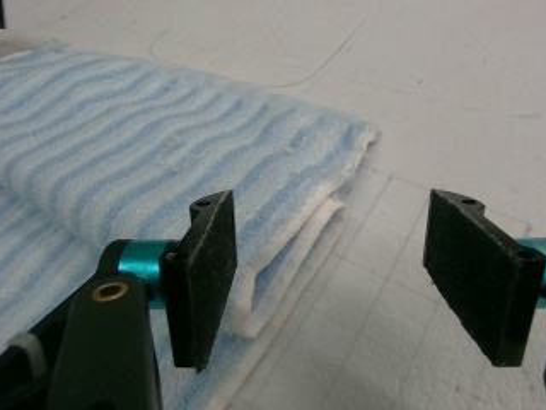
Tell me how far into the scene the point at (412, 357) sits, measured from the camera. approximately 121mm
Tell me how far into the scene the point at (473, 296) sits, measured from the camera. approximately 74mm
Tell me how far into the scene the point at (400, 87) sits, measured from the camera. approximately 204mm
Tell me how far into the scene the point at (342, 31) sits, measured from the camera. approximately 250mm
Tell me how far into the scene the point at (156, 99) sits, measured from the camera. approximately 224mm
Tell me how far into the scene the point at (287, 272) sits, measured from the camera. approximately 144mm
